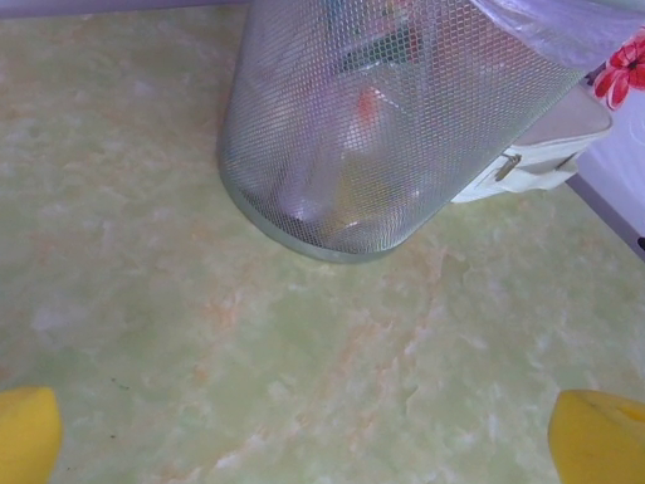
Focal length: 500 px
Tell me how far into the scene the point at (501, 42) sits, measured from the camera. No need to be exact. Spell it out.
Ten inches.
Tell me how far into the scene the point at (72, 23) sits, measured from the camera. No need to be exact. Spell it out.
Nineteen inches.
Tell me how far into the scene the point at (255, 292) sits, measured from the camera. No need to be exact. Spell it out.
Fifteen inches.
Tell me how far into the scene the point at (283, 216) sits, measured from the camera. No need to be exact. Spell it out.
Sixteen inches.
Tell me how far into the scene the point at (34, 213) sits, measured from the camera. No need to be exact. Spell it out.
Fourteen inches.
